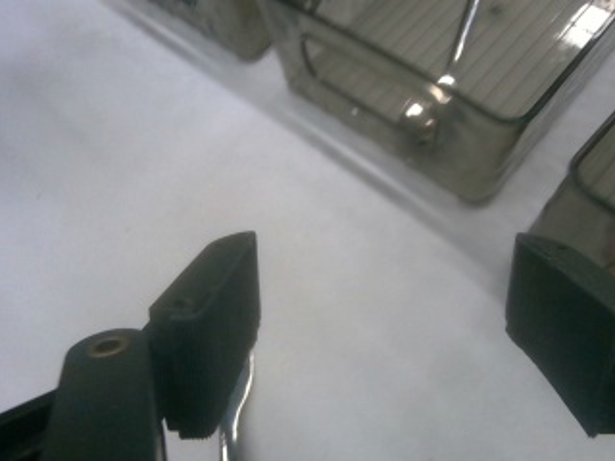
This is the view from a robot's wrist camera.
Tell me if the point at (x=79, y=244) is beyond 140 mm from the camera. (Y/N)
Y

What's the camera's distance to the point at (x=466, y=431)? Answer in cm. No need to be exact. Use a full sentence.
Along the camera's viewing axis, the point at (x=466, y=431) is 18 cm out.

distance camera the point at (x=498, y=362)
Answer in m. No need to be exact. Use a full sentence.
The point at (x=498, y=362) sits 0.19 m from the camera.

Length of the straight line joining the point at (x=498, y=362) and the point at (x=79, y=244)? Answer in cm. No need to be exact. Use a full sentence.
Measured point to point, the point at (x=498, y=362) and the point at (x=79, y=244) are 24 cm apart.

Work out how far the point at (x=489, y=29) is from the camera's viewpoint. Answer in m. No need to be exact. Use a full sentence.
The camera is separated from the point at (x=489, y=29) by 0.26 m.

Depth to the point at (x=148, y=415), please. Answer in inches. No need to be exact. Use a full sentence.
The point at (x=148, y=415) has a depth from the camera of 2 in.

